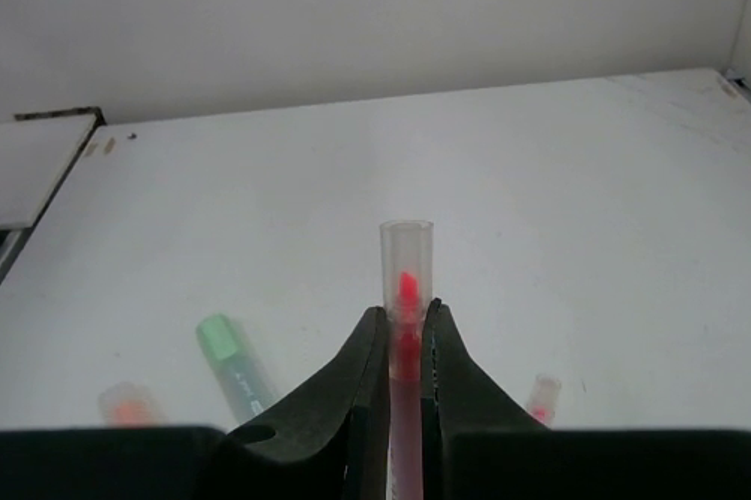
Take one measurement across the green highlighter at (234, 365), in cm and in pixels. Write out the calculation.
Real size: about 2.4 cm
Opposite edges: (216, 375), (250, 357)
Size in the image = sqrt((250 - 216)^2 + (375 - 357)^2) = 38 px
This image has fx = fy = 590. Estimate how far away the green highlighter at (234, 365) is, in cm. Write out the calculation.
Depth = focal length * real size / size in the image = 590 * 2.4 / 38 = 37.3 cm
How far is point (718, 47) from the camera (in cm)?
69.0
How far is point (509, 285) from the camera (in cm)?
43.2
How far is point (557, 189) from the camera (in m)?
0.515
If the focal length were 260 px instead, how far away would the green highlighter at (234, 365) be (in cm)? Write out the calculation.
Depth = focal length * real size / size in the image = 260 * 2.4 / 38 = 16.4 cm
